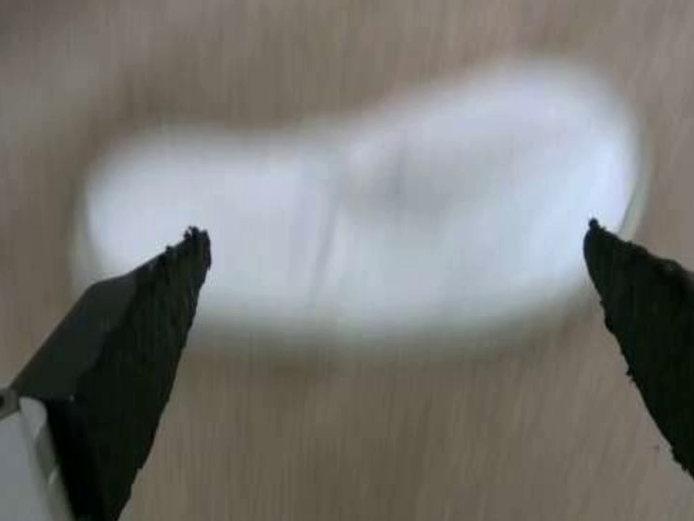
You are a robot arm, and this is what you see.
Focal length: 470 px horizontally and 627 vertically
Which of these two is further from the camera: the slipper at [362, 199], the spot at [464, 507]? The slipper at [362, 199] lies farther out.
